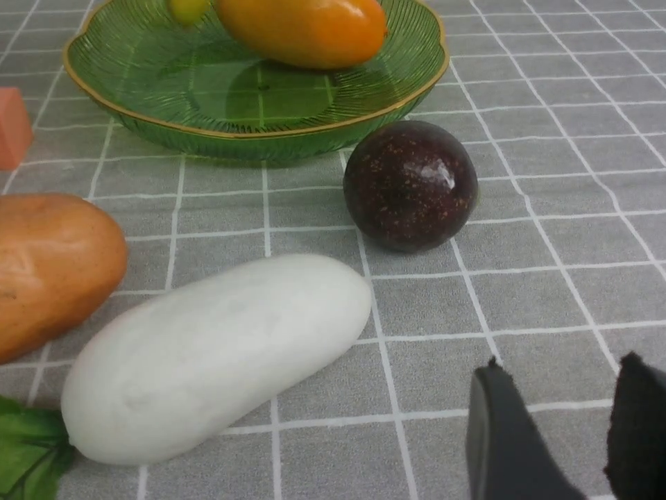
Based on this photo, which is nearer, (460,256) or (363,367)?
(363,367)

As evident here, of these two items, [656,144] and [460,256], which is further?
[656,144]

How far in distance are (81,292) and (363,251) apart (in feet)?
0.45

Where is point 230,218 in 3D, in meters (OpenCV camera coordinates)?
(-0.056, -0.017, 0.342)

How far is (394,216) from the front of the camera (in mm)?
296

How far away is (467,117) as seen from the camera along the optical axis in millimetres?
425

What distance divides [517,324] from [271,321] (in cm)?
12.0

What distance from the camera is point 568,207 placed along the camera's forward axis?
0.35 meters

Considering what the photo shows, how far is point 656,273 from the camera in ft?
1.03

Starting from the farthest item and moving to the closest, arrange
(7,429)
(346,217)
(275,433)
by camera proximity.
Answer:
1. (346,217)
2. (275,433)
3. (7,429)

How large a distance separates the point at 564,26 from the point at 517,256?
0.988ft

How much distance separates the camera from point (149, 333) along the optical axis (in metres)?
0.22

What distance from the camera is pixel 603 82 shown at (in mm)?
460

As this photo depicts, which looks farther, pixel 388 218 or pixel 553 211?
pixel 553 211

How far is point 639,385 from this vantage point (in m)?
0.11

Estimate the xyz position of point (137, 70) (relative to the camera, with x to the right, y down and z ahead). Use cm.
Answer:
(-14.2, -13.1, 45.9)

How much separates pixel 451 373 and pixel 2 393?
18.5cm

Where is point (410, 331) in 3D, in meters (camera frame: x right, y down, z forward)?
(0.035, 0.037, 0.283)

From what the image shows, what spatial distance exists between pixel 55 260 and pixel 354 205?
13.8 centimetres

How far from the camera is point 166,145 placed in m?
0.37

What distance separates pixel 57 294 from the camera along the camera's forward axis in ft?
0.81

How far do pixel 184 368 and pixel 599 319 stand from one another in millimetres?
189

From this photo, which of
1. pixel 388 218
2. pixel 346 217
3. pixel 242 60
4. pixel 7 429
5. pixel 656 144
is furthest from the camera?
pixel 242 60
